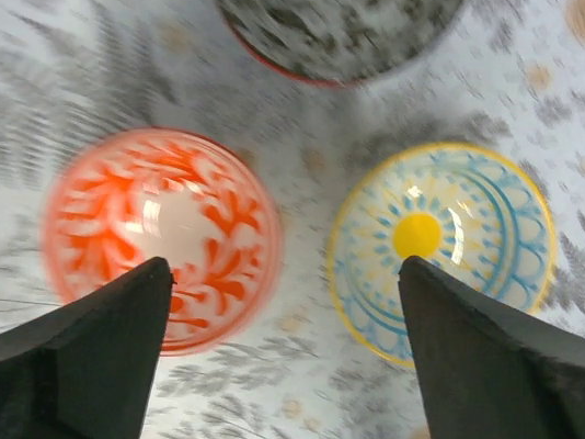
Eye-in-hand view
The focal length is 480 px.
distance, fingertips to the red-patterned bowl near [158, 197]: 14.1 centimeters
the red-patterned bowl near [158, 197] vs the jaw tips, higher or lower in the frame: higher
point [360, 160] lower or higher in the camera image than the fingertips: higher
